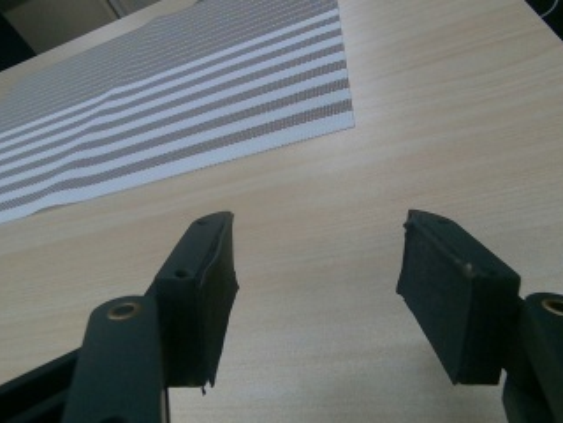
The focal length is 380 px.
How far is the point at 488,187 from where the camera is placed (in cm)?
15.8

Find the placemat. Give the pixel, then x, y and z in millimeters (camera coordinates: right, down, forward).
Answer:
[150,106], at (-109, -87, 319)

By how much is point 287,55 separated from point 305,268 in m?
0.19

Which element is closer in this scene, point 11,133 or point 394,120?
point 394,120

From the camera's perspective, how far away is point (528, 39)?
204mm

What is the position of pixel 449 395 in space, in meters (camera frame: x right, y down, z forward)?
(0.052, 0.057, 0.118)

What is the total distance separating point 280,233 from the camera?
0.602 feet

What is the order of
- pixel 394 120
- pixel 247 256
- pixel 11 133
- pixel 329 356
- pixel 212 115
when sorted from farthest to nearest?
pixel 11 133
pixel 212 115
pixel 394 120
pixel 247 256
pixel 329 356

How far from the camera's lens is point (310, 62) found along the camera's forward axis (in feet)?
0.89

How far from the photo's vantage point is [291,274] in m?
0.17

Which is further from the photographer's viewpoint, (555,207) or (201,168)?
(201,168)

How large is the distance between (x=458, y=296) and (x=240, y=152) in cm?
18.1

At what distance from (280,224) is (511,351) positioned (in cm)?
12.8

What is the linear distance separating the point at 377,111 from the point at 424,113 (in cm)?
2.6

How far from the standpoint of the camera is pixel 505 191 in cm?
15.4

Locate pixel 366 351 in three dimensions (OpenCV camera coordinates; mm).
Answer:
(30, 50, 136)

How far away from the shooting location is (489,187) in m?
0.16

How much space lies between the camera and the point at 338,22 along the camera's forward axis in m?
0.29
